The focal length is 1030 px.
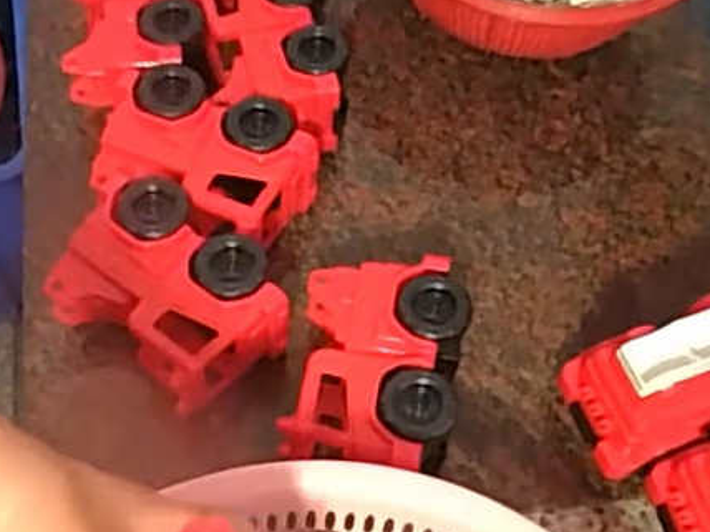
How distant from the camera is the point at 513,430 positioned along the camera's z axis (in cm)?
70.5

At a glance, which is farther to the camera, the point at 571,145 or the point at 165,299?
the point at 571,145

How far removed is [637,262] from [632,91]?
0.582 feet

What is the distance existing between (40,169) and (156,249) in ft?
0.609

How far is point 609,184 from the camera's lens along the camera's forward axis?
83.1 centimetres

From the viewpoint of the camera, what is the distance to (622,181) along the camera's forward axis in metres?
0.834

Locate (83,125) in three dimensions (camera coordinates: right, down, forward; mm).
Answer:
(-218, -113, 822)

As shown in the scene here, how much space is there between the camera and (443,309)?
25.88 inches

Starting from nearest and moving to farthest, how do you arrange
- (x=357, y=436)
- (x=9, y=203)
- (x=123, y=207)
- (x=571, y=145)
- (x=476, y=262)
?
(x=357, y=436), (x=123, y=207), (x=476, y=262), (x=571, y=145), (x=9, y=203)

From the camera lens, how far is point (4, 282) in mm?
1220

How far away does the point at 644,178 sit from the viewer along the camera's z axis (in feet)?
2.747

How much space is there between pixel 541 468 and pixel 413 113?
1.036ft

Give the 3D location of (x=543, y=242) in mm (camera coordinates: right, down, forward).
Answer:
(145, -18, 794)

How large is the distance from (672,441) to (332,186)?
31.9 cm

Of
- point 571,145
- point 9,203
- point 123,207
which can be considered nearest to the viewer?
point 123,207

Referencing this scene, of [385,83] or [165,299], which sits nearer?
[165,299]

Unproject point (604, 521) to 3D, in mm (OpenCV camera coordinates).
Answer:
(163, 167, 675)

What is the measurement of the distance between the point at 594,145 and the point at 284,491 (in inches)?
18.02

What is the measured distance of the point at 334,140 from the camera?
80.8cm

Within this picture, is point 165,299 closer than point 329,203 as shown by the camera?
Yes

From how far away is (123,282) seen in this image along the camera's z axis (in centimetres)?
66.0

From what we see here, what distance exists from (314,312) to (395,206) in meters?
0.135

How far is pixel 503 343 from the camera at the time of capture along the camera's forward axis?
73.8cm
